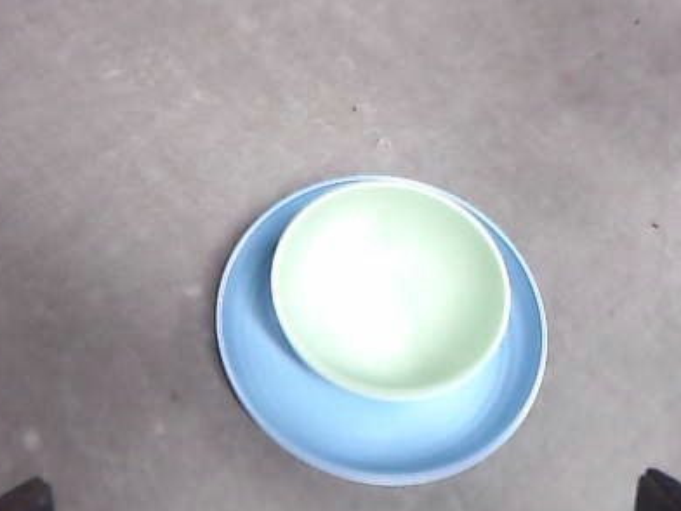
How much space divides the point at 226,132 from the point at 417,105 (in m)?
0.14

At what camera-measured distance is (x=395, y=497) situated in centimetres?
44.7

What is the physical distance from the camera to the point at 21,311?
1.557 feet

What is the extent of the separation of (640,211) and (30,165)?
418 mm

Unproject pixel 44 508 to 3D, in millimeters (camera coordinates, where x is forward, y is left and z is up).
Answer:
(120, 45, -39)

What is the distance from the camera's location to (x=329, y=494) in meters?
0.44

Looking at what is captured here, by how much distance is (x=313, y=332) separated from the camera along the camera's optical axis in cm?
45.5

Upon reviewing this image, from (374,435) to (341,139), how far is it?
0.709ft

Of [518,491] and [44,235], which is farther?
[44,235]

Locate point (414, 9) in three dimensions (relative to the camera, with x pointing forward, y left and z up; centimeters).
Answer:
(62.8, -5.7, 19.1)

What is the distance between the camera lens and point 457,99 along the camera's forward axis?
0.59 m

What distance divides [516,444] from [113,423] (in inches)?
9.40

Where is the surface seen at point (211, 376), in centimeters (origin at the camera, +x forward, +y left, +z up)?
(46.9, 7.8, -7.2)

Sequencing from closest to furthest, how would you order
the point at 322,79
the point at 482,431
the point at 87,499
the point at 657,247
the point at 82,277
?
the point at 87,499
the point at 482,431
the point at 82,277
the point at 657,247
the point at 322,79

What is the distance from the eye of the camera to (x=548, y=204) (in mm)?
557

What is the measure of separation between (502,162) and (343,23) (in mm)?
164

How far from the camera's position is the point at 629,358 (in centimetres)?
50.7

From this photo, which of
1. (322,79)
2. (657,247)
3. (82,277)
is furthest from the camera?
(322,79)

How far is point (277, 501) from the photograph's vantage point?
43.8cm

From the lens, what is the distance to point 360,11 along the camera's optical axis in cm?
62.0

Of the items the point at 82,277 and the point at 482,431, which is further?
the point at 82,277

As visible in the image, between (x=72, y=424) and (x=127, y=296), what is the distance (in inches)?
3.35

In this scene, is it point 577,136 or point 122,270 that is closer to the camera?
point 122,270
